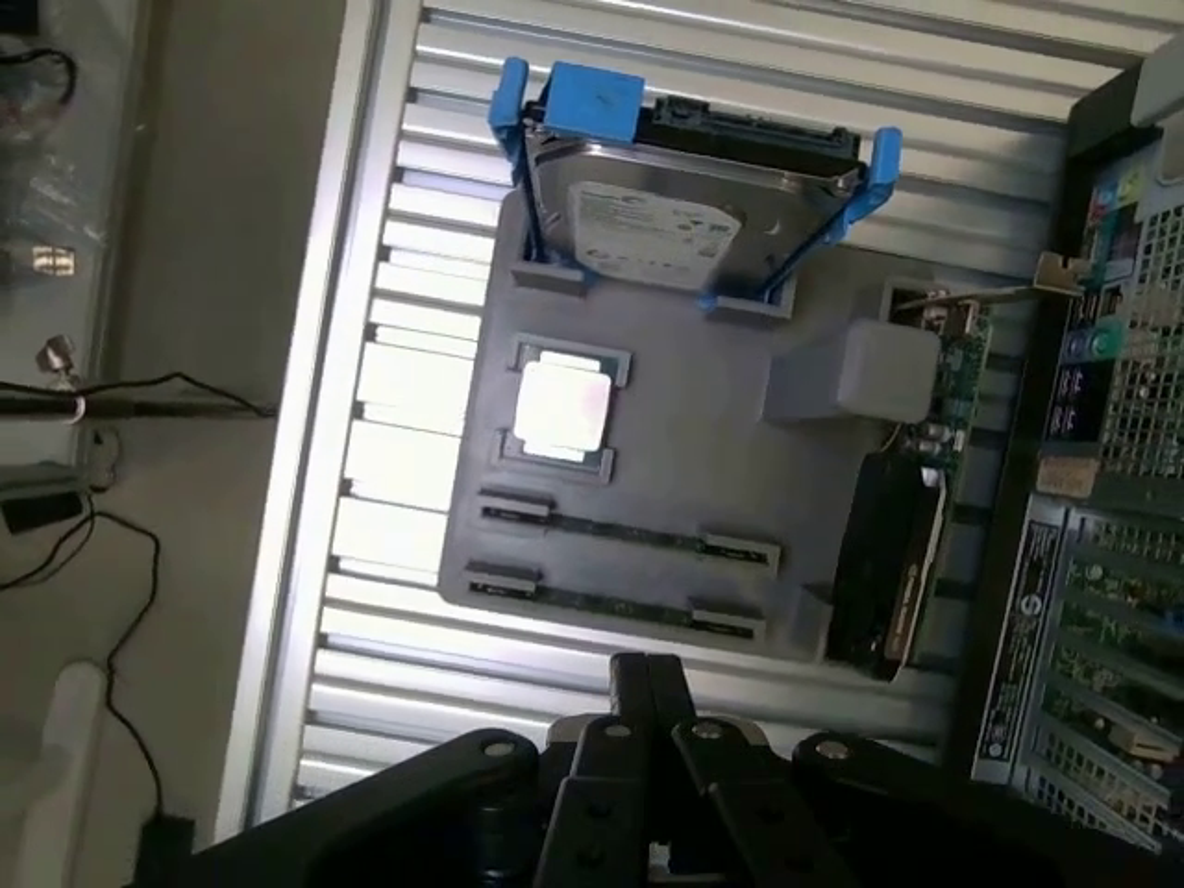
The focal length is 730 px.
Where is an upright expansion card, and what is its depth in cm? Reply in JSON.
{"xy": [916, 483], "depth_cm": 29.0}
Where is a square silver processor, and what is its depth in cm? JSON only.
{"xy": [561, 404], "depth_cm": 34.6}
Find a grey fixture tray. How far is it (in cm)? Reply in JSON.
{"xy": [740, 444], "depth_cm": 35.9}
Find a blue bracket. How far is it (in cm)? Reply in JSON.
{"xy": [881, 174], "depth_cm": 19.9}
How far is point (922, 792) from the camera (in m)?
0.090
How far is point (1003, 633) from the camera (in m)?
0.353
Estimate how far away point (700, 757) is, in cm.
9.9
